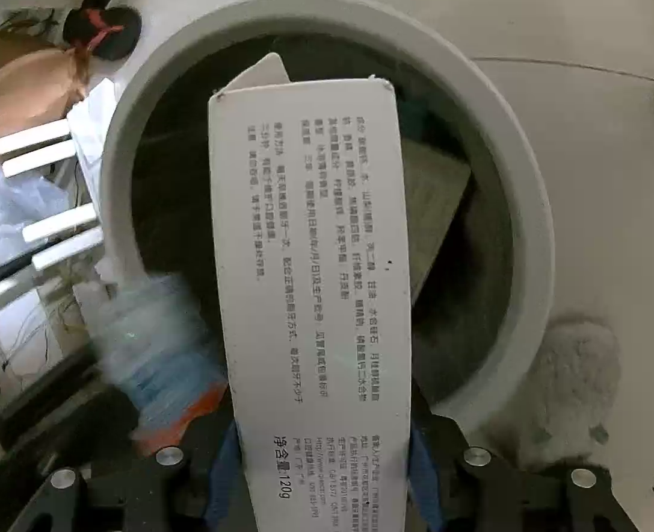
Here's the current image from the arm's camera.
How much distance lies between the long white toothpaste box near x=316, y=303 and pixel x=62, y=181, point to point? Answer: 72.2 centimetres
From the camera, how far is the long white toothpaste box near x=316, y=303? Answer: 8.6 centimetres
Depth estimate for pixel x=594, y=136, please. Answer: 29.1 centimetres
